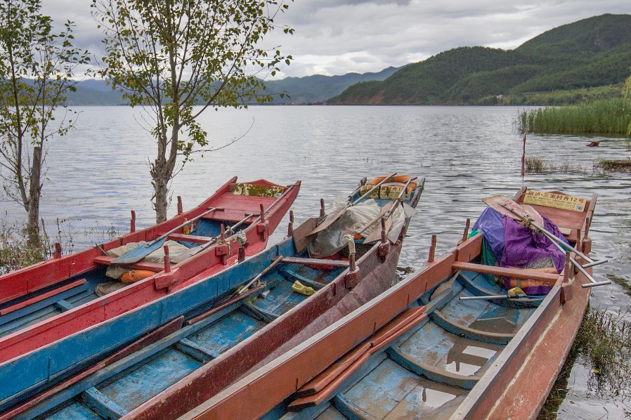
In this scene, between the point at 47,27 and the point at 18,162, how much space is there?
8.94 feet

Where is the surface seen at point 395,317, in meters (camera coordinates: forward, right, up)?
(6.78, 0.78, -1.14)

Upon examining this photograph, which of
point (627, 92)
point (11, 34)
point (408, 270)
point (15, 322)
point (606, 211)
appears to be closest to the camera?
point (15, 322)

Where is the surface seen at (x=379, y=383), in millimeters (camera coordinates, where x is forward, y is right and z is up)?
(5796, 537, -1594)

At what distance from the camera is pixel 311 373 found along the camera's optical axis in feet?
16.5

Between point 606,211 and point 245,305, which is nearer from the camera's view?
point 245,305

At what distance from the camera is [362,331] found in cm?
592

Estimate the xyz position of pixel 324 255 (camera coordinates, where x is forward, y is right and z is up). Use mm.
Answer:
(9169, 56, -671)

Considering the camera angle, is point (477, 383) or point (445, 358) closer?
point (477, 383)

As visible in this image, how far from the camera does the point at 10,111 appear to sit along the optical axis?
11.0 m

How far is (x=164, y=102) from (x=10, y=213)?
9165 mm

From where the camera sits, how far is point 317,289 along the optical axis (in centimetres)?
816

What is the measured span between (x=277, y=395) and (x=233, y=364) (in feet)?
2.25

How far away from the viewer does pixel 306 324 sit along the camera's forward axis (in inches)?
271

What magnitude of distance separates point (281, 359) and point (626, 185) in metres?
21.3

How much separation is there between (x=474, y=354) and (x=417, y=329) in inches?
24.7

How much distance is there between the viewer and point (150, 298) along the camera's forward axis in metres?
6.75

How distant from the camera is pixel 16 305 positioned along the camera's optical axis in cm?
666

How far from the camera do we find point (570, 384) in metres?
7.48

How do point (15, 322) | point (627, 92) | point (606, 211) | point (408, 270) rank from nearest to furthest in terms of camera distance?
point (15, 322) < point (408, 270) < point (606, 211) < point (627, 92)

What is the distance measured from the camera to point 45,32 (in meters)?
10.8

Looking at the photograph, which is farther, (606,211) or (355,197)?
(606,211)

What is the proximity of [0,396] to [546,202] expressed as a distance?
949 centimetres
